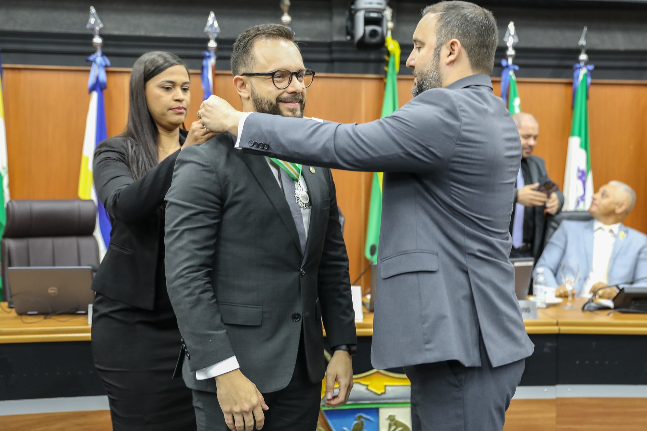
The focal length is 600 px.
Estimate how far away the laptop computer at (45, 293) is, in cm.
266.2
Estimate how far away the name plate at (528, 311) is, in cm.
266.4
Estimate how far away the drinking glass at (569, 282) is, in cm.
323.8
